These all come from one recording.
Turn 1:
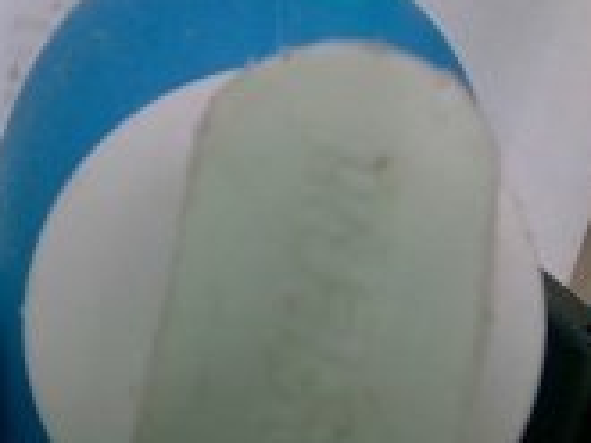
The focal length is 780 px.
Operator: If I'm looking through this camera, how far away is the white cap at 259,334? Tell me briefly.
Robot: Maybe 6.4 centimeters.
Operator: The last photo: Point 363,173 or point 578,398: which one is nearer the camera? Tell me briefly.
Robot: Closer: point 363,173
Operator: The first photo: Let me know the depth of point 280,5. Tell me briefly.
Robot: It's about 8.4 centimeters away.
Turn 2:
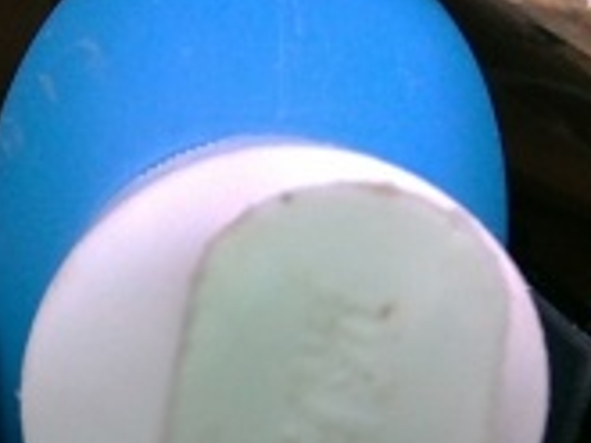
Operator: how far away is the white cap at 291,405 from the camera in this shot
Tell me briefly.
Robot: About 6.3 centimeters from the camera.
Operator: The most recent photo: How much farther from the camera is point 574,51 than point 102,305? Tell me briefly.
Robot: By about 2.0 centimeters.
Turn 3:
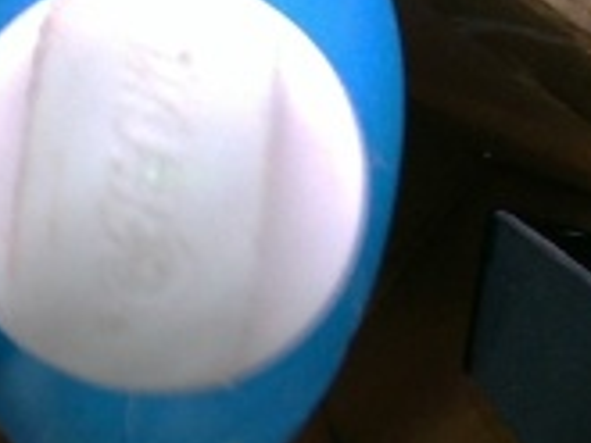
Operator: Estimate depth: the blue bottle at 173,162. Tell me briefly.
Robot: I'd say 7.5 centimeters.
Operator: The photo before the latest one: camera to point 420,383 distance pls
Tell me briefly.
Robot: Point 420,383 sits about 6.5 centimeters away.
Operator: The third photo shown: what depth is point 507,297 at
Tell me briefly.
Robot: Maybe 10.4 centimeters.
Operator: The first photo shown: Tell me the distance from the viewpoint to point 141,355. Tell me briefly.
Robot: 6.4 centimeters, roughly.
